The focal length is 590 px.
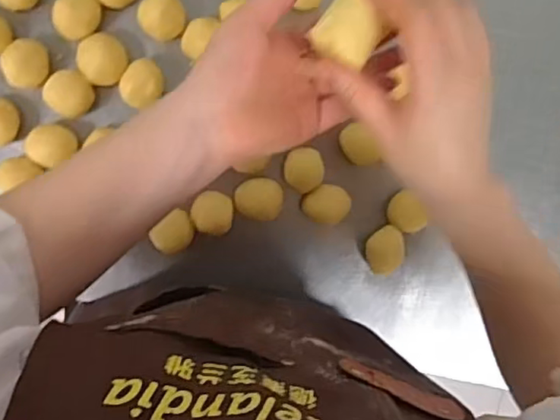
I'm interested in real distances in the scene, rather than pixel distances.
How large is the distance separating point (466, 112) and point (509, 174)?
0.885 feet

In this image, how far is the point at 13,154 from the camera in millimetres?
551

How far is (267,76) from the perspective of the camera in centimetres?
37.3

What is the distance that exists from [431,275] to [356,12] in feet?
1.08

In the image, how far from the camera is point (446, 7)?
34.5 cm

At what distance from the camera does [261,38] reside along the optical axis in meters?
0.36

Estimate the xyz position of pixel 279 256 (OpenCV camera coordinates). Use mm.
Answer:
(0, 48, 609)

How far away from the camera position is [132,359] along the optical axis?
27.4 centimetres

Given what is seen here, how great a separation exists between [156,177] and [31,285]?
9.5cm

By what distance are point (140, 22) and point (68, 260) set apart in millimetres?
280

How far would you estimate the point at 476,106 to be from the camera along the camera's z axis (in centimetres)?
36.5

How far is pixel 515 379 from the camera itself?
1.387ft

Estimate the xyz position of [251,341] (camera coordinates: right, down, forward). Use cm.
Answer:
(-1.5, 7.0, 31.5)

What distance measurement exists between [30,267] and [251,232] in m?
0.29

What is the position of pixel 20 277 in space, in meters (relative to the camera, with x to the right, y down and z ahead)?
(-0.146, 0.038, 0.334)

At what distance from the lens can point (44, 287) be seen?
35.5 centimetres

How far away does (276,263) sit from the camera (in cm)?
60.9
